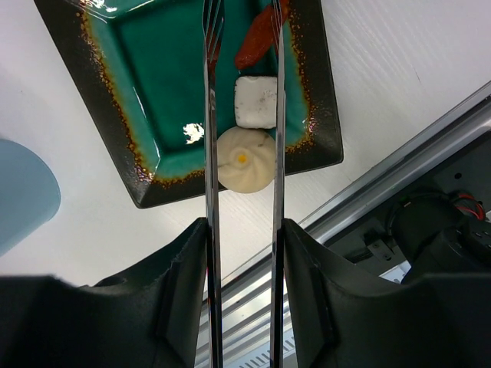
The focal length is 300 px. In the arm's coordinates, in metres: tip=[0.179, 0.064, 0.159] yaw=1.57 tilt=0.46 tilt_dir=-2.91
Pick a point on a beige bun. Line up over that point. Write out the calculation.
Beige bun: pixel (244, 159)
Where the gripper would land: (260, 158)
Offset right in the picture ≈ -0.013 m
Offset up in the picture ≈ -0.001 m
Picture right, in the arm's axes = (cos(yaw), sin(yaw)) = (cos(1.57), sin(1.57)) = (0.001, 1.000)
Picture up, in the arm's axes = (-sin(yaw), cos(yaw)) = (-1.000, 0.001)
Move = offset right × picture right + offset up × picture up = -0.013 × (0.001, 1.000) + (-0.001) × (-1.000, 0.001) = (0.001, -0.013) m
Target = tip + move = (0.179, 0.064) + (0.001, -0.013) = (0.180, 0.051) m
Length of the move = √(0.001² + (-0.013)²) = 0.013 m
Lined up before moving (within 0.02 m)? 0.013 < 0.02, so yes
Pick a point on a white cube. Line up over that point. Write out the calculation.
White cube: pixel (256, 101)
Where the gripper would land: (260, 158)
Offset right in the picture ≈ -0.004 m
Offset up in the picture ≈ 0.043 m
Picture right, in the arm's axes = (cos(yaw), sin(yaw)) = (cos(1.57), sin(1.57)) = (0.001, 1.000)
Picture up, in the arm's axes = (-sin(yaw), cos(yaw)) = (-1.000, 0.001)
Move = offset right × picture right + offset up × picture up = -0.004 × (0.001, 1.000) + 0.043 × (-1.000, 0.001) = (-0.043, -0.004) m
Target = tip + move = (0.179, 0.064) + (-0.043, -0.004) = (0.136, 0.060) m
Length of the move = √((-0.043)² + (-0.004)²) = 0.043 m
Lined up before moving (within 0.02 m)? 0.043 ≥ 0.02, so no
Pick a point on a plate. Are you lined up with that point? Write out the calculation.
Plate: pixel (161, 84)
Where the gripper would land: (260, 158)
Offset right in the picture ≈ -0.090 m
Offset up in the picture ≈ 0.053 m
Picture right, in the arm's axes = (cos(yaw), sin(yaw)) = (cos(1.57), sin(1.57)) = (0.001, 1.000)
Picture up, in the arm's axes = (-sin(yaw), cos(yaw)) = (-1.000, 0.001)
Move = offset right × picture right + offset up × picture up = -0.090 × (0.001, 1.000) + 0.053 × (-1.000, 0.001) = (-0.053, -0.090) m
Target = tip + move = (0.179, 0.064) + (-0.053, -0.090) = (0.126, -0.026) m
Length of the move = √((-0.053)² + (-0.090)²) = 0.104 m
Lined up (within 0.02 m)? 0.104 ≥ 0.02, so no
